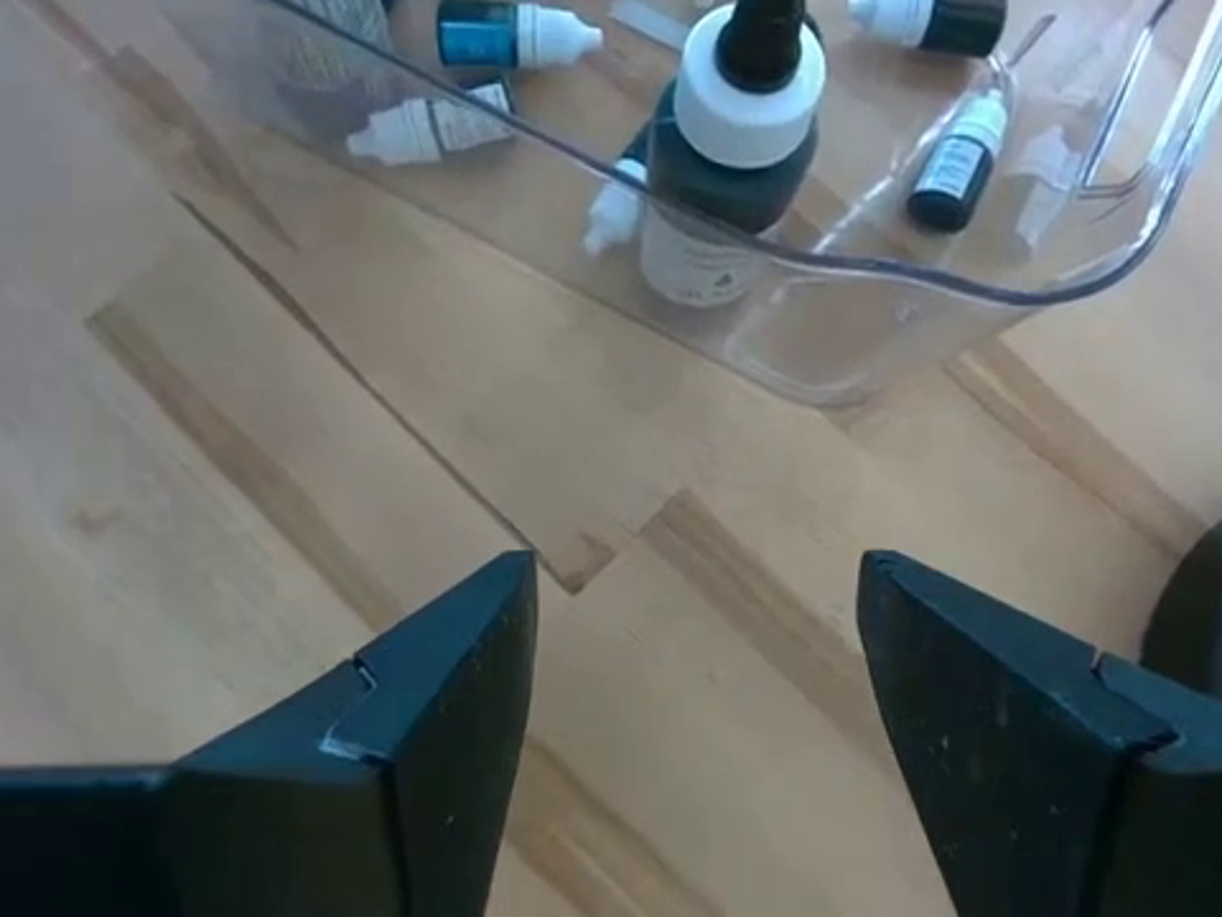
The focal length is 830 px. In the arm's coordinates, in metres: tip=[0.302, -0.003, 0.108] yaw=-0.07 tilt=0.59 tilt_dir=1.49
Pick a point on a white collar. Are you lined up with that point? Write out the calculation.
White collar: at (734, 154)
Where the gripper would land: (675, 628)
Error right in the picture ≈ 0.009 m
Error up in the picture ≈ 0.089 m
Picture right, in the arm's axes = (cos(yaw), sin(yaw)) = (cos(-0.07), sin(-0.07)) = (0.998, -0.070)
Picture up, in the arm's axes = (-sin(yaw), cos(yaw)) = (0.070, 0.998)
Move = error right × picture right + error up × picture up = 0.009 × (0.998, -0.070) + 0.089 × (0.070, 0.998) = (0.015, 0.088) m
Goal = tip + move = (0.302, -0.003) + (0.015, 0.088) = (0.317, 0.085) m
Distance to move = √(0.015² + 0.088²) = 0.089 m
Lined up (within 0.02 m)? 0.089 ≥ 0.02, so no
